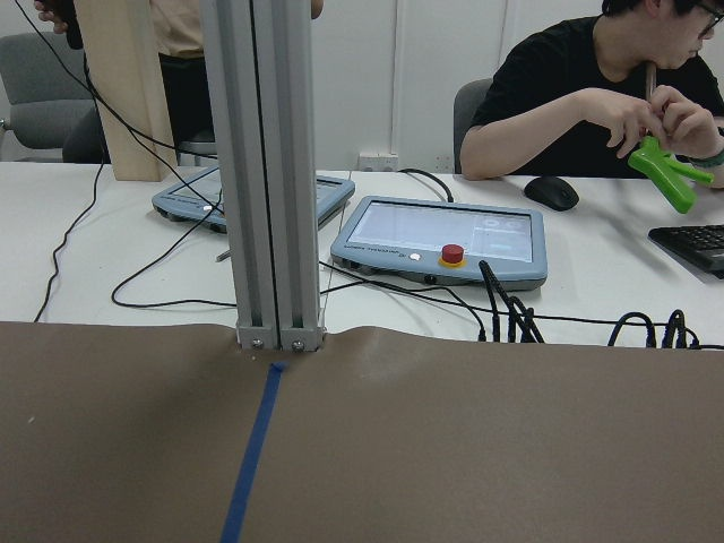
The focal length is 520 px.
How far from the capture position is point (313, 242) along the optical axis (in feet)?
1.235

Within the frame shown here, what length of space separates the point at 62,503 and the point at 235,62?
11.24 inches

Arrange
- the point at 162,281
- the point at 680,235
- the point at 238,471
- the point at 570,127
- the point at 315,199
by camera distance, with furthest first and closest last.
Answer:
the point at 570,127 > the point at 680,235 > the point at 162,281 > the point at 315,199 > the point at 238,471

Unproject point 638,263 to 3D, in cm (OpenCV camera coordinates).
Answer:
(41.1, -1.0, 77.6)

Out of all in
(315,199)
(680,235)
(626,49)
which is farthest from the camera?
(626,49)

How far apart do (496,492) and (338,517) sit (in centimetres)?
9.7

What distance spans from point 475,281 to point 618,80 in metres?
0.613

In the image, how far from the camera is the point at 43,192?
982mm

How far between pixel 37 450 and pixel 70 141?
106.4 cm

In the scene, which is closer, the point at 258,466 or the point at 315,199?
the point at 258,466

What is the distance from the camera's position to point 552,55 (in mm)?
1005

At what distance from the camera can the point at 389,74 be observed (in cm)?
217.9

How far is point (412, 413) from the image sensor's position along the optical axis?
0.374 metres

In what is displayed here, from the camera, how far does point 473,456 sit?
0.341 m

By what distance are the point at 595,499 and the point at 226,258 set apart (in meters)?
0.597

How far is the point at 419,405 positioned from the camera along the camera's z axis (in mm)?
380

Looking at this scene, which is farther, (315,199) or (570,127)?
(570,127)

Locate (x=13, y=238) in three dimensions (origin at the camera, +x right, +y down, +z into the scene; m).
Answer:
(-0.555, -0.050, 0.826)

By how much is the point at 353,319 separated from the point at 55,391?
0.342 metres

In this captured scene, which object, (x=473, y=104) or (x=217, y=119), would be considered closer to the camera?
(x=217, y=119)

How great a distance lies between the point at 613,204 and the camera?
96.2 centimetres

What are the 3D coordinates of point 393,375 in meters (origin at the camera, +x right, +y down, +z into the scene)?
(0.024, 0.082, 0.406)

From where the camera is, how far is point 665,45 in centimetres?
91.7
